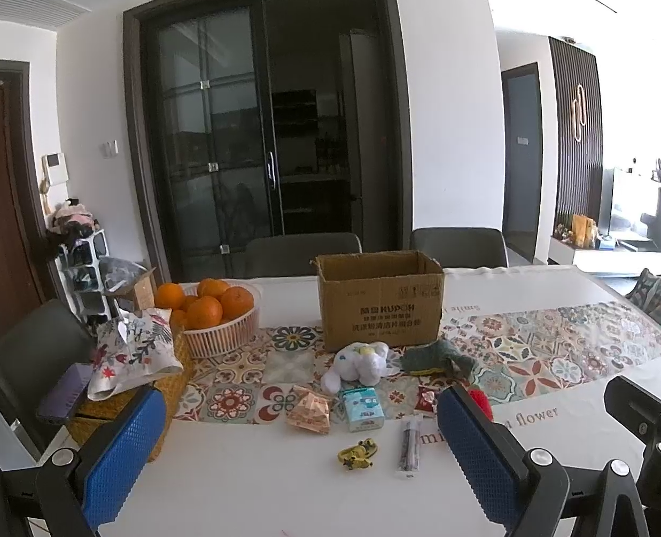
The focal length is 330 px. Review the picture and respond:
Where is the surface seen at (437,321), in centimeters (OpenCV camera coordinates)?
(21.1, 10.0, 61.6)

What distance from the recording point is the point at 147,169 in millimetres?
1657

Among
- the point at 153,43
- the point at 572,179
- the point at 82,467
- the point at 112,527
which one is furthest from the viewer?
the point at 572,179

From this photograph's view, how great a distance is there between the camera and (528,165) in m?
3.051

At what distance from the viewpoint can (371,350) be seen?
20.77 inches

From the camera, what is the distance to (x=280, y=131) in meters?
1.926

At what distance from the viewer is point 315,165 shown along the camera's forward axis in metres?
2.035

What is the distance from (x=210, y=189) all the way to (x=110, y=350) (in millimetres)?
1548

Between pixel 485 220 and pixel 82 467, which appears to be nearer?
pixel 82 467

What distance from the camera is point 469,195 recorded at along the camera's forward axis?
174.4 centimetres

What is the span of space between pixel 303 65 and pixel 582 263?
2.690 m

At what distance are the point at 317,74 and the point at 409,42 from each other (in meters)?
0.588

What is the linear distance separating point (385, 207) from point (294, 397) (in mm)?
1636

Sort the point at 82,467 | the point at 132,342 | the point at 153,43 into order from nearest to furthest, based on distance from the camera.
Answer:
1. the point at 82,467
2. the point at 132,342
3. the point at 153,43

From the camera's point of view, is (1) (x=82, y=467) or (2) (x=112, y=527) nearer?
(1) (x=82, y=467)

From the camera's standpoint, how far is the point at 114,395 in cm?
36.7

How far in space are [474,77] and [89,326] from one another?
9.251 ft

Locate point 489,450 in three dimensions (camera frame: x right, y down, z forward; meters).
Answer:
(0.046, 0.049, 0.073)

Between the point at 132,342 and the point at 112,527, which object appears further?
the point at 132,342

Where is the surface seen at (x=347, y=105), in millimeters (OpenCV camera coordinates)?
(113, -962, 1771)

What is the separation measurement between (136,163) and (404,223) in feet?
5.161

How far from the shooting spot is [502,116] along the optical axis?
157.2cm

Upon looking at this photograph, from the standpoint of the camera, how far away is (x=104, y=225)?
5.610ft
